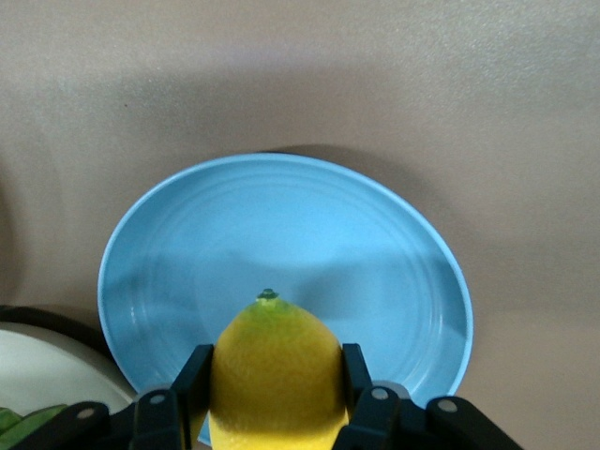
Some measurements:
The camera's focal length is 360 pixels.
viewer distance to the blue plate seen at (282,235) ... 192 millimetres
viewer distance to pixel (528,82) ... 157 millimetres
viewer distance to the lemon seen at (274,370) ... 129 millimetres
viewer distance to pixel (585,377) ... 211 millimetres
